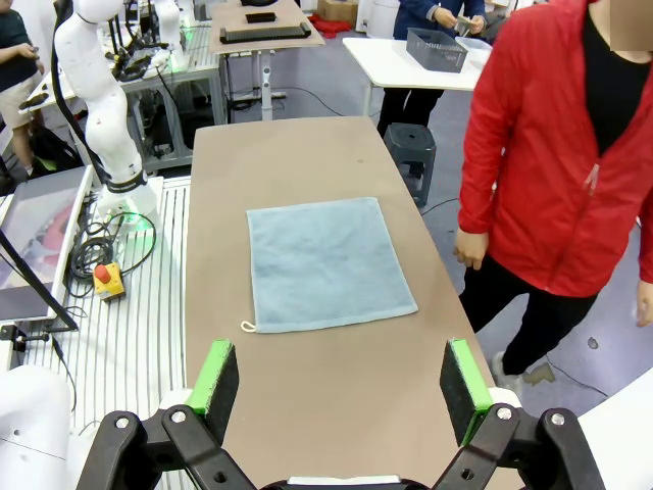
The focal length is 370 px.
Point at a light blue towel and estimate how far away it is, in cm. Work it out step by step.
Position in the image: (327, 263)
Edges: (251, 273), (396, 257)
Span in the image = √((396 − 251)² + (273 − 257)²) = 146 px
Actual span ≈ 33.4 cm
Distance = focal length × actual span ÷ span in the image = 370 × 33.4 ÷ 146 = 84.6 cm
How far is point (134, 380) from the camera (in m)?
0.757
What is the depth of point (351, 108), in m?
2.966
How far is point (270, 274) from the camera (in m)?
0.806
